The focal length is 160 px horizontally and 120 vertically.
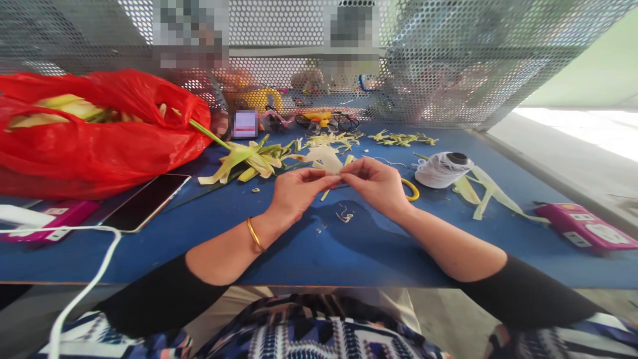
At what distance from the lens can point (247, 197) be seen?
13.13 inches

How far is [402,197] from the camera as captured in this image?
213mm

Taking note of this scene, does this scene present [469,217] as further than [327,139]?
No

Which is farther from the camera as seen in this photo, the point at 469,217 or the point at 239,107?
the point at 239,107

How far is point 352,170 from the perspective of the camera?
0.846 ft

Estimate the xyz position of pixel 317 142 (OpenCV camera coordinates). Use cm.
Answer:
(1.0, -14.5, 48.1)

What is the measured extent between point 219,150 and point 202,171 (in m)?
0.109

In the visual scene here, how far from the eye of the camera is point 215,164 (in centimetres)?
42.2

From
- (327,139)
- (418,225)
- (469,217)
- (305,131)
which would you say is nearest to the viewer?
(418,225)

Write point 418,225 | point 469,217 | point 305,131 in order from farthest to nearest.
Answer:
point 305,131, point 469,217, point 418,225

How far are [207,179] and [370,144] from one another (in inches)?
17.98

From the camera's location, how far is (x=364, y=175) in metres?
0.260

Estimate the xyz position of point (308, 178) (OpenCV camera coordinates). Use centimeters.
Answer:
(-0.9, 0.0, 26.6)

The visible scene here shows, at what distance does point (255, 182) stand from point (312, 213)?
0.544 feet

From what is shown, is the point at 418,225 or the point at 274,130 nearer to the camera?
the point at 418,225

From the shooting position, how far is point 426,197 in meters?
0.336

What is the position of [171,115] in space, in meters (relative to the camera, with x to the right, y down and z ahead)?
(-0.343, -0.201, 0.380)

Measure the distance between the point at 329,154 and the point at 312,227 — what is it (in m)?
0.174

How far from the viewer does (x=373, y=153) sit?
0.453 meters

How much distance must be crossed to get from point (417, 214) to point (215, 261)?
0.847ft

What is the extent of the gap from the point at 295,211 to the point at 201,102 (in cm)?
42.7

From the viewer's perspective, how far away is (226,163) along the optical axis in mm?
370

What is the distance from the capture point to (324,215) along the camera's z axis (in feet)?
0.982
